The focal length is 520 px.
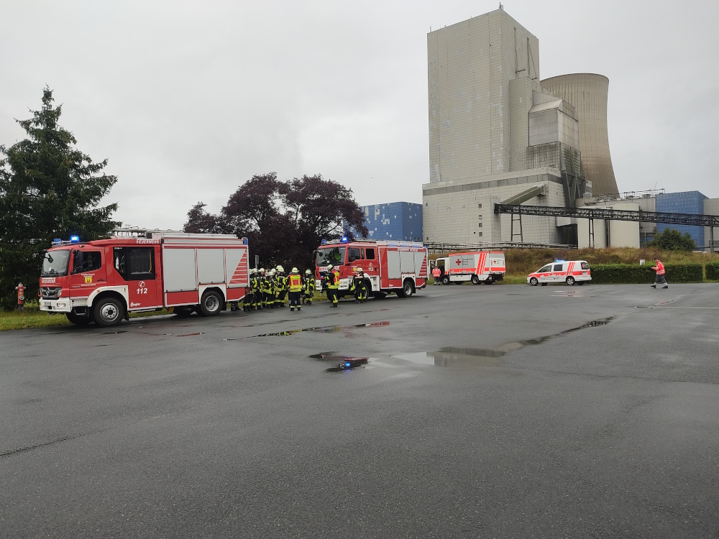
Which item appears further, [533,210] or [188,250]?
[533,210]

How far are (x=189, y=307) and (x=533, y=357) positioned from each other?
13602 mm

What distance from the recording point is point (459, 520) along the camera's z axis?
3.03 meters

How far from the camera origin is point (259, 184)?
40.7 meters

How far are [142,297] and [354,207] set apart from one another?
27798 millimetres

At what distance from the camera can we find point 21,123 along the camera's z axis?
74.0ft

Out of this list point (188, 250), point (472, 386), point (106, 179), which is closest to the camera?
point (472, 386)

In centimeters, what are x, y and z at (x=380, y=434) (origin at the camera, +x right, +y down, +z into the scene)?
(19, 146, 460)

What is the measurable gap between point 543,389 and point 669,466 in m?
2.45

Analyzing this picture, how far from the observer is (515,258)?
6538 centimetres

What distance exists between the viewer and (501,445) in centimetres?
426

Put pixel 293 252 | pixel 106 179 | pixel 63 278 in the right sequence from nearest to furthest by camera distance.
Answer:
1. pixel 63 278
2. pixel 106 179
3. pixel 293 252

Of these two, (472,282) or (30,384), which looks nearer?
(30,384)

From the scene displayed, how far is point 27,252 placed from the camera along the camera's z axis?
20.9 m

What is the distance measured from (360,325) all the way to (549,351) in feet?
19.0

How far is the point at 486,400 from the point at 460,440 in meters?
1.45

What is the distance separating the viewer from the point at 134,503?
3328 mm

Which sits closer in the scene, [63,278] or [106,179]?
[63,278]

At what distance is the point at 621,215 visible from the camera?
72500 mm

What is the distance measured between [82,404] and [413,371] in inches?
166

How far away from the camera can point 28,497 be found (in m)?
3.43

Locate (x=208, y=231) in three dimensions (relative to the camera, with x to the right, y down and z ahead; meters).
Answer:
(-12.14, -3.10, 41.88)

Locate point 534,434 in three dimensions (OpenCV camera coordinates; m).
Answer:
(1.53, 1.45, 4.55)
